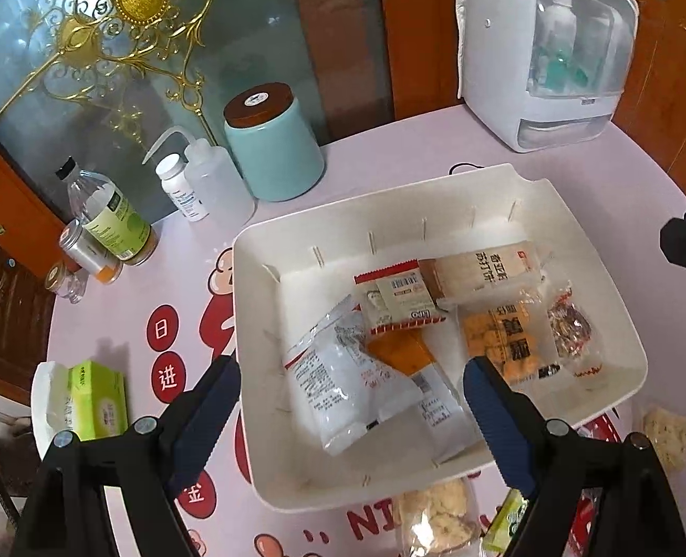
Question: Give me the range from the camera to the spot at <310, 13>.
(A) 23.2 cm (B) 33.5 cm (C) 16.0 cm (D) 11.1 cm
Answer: (B)

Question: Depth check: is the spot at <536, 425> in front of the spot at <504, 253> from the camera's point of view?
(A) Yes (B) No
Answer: (A)

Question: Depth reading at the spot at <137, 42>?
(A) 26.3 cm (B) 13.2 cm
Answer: (A)

